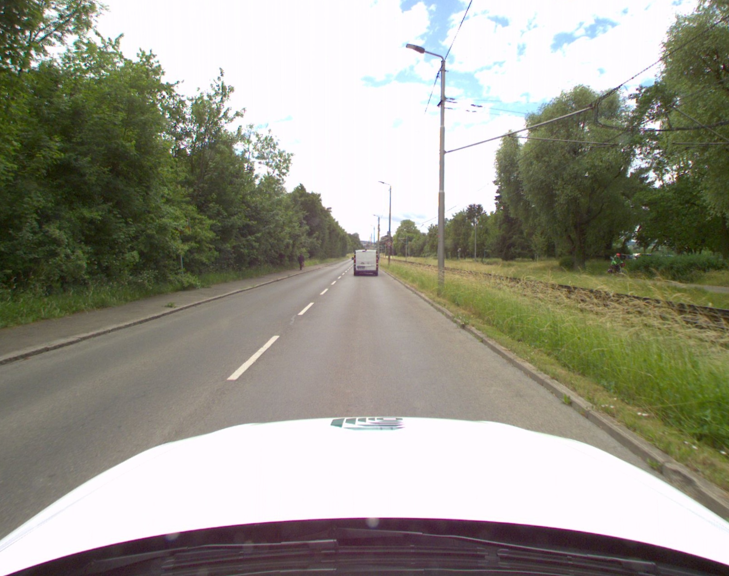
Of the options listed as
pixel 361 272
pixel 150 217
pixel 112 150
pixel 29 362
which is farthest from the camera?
pixel 361 272

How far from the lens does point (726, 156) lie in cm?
2132

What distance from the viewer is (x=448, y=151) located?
15.4m

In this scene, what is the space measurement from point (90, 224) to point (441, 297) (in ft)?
37.3

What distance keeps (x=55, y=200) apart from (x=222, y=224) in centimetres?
1119

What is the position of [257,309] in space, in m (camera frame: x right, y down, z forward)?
(-3.02, 0.56, 12.48)

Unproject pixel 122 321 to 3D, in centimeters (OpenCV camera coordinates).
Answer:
(-549, 73, 1005)

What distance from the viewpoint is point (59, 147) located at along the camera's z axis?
37.8 feet

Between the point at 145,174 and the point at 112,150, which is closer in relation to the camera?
the point at 112,150

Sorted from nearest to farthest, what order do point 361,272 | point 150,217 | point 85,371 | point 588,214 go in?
point 85,371 < point 150,217 < point 361,272 < point 588,214

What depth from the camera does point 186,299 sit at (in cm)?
1465

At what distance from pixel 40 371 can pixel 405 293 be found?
12.5 meters

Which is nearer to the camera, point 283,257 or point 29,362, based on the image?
point 29,362

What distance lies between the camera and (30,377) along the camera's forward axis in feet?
18.9

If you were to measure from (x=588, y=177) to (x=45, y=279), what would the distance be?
4050 cm

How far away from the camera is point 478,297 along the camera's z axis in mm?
10283

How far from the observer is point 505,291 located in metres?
8.86

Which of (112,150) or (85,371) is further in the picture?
(112,150)

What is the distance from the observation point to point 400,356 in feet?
21.8

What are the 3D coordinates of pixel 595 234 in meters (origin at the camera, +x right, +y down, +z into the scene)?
(21.72, -5.06, 41.41)

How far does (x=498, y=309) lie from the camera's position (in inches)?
334

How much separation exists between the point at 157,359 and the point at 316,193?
71.9 m

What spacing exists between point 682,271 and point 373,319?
27.4 metres
